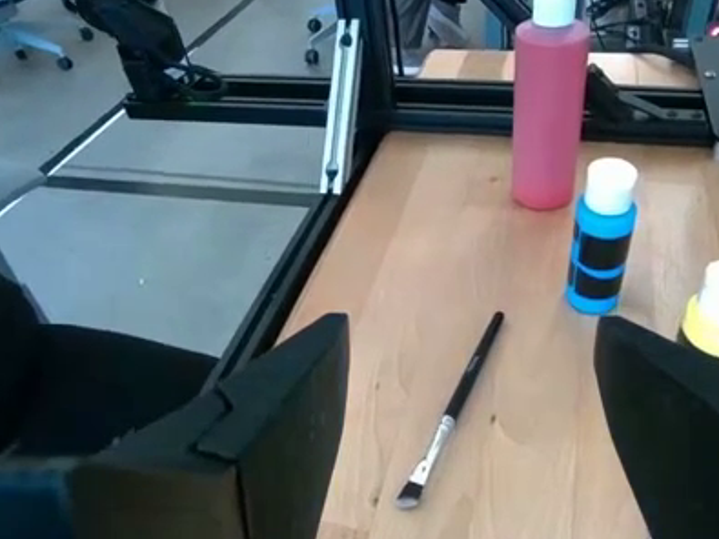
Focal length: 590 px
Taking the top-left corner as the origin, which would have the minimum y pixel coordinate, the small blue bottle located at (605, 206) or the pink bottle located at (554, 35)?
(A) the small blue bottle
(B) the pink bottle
(B)
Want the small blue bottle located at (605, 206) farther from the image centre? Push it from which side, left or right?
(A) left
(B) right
(A)
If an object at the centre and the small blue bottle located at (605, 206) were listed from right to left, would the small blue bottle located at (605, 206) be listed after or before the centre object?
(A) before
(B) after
(A)
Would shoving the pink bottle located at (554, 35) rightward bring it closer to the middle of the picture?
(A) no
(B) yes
(A)
